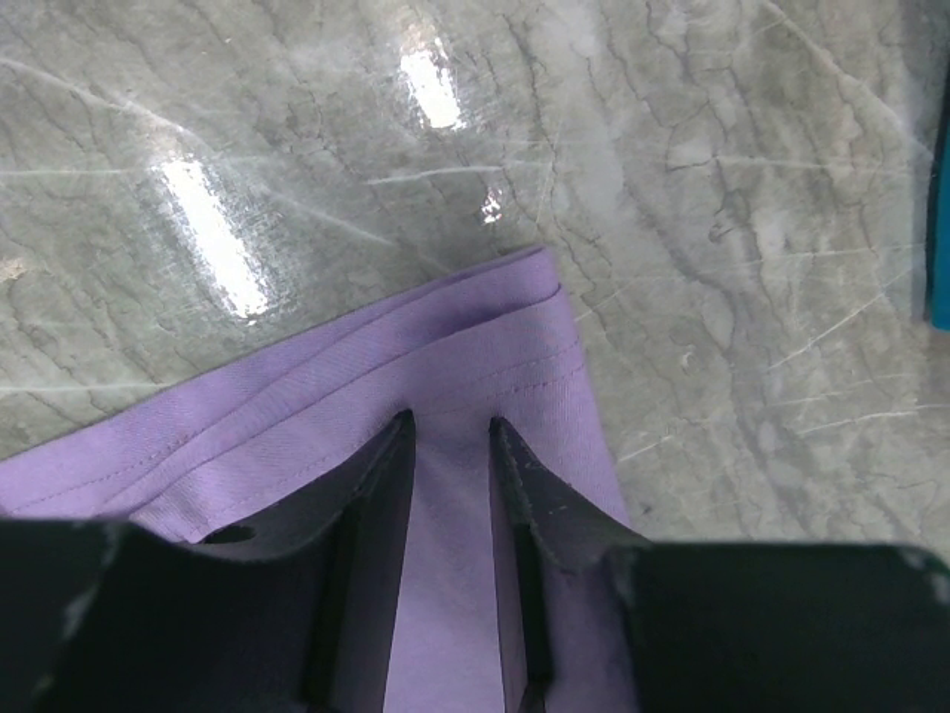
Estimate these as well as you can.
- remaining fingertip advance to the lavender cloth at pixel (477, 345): 1.4 cm.
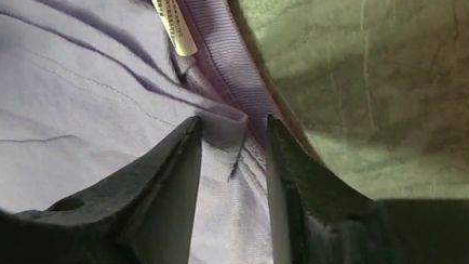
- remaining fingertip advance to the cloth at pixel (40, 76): 3.5 cm.
